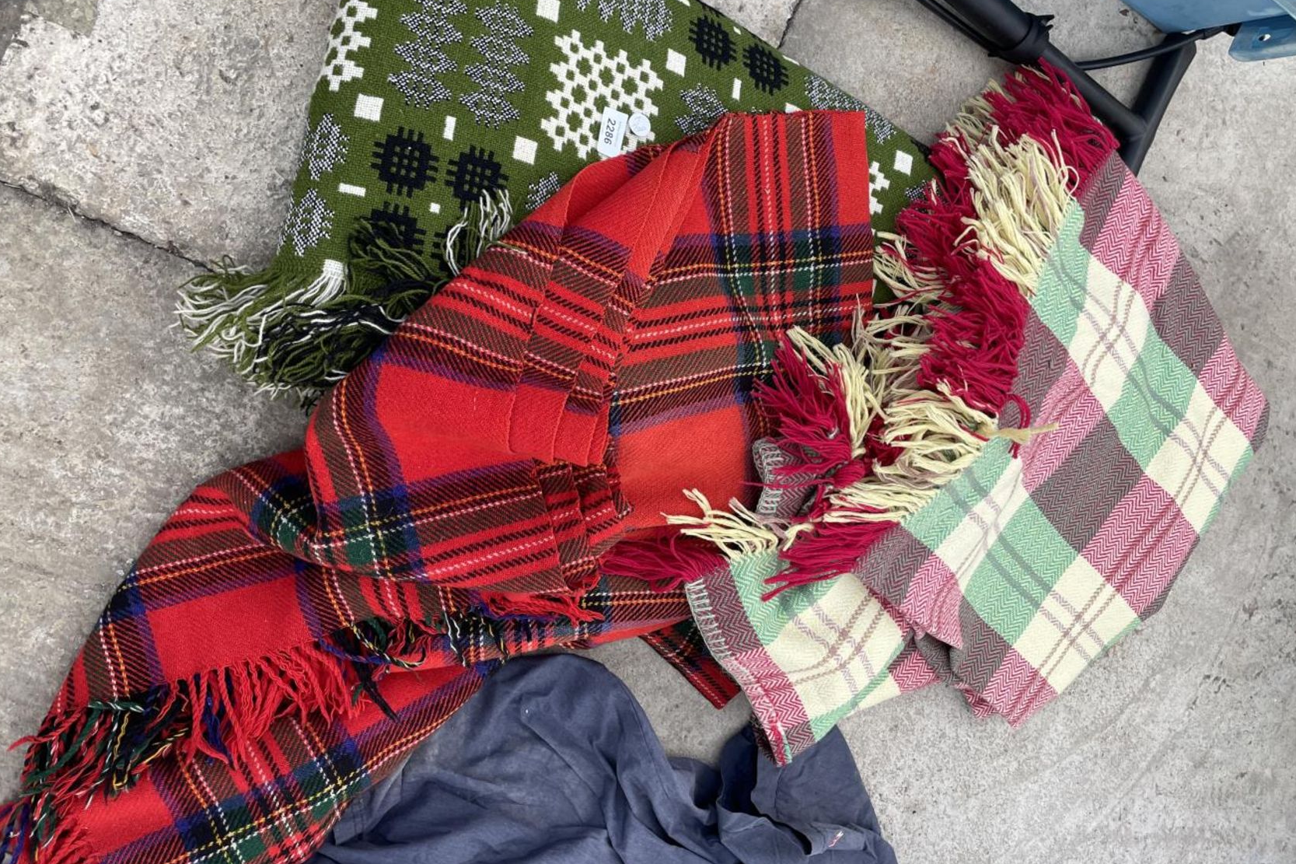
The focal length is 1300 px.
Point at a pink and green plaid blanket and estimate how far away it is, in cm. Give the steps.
Position in the image: (1021, 459)
Opposite edges: (788, 758), (1140, 190)
Apparent span = sqrt((1140 - 788)^2 + (758 - 190)^2) = 668 px
Real span ≈ 54.3 cm
Distance from the camera = focal length * real span / apparent span = 1300 * 54.3 / 668 = 105.7 cm
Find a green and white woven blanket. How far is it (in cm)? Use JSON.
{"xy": [478, 113], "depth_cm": 90.5}
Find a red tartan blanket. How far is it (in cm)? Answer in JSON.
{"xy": [445, 513], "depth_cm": 87.1}
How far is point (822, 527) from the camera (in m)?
0.98
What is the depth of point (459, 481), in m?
0.88
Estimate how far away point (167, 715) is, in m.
0.88
